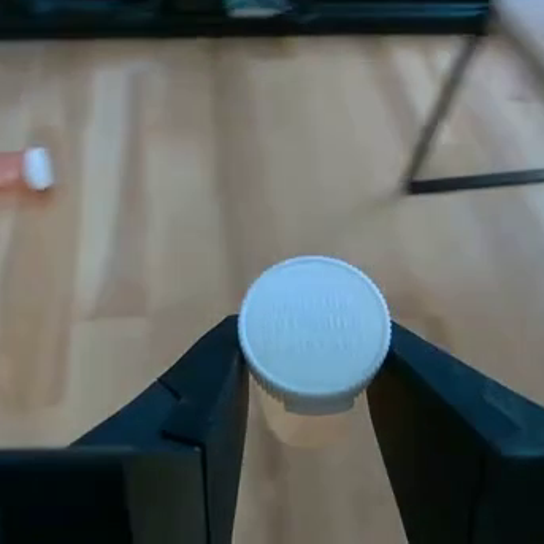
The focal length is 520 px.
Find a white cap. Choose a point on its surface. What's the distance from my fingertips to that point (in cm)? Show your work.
Where the fingertips would meet: pixel (319, 340), depth ≈ 10.9 cm
White cap: pixel (316, 333), depth ≈ 8.8 cm
Forward = object depth − fingertip depth = 8.8 − 10.9 = -2.1 cm
Right of the fingertips ≈ -0.2 cm
Down from the fingertips ≈ -0.5 cm
Distance = √(forward² + right² + down²) = √((-2.1)² + (-0.2)² + (-0.5)²) = 2.2 cm
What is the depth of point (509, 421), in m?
0.063
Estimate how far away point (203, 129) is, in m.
0.394
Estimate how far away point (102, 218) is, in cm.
33.7
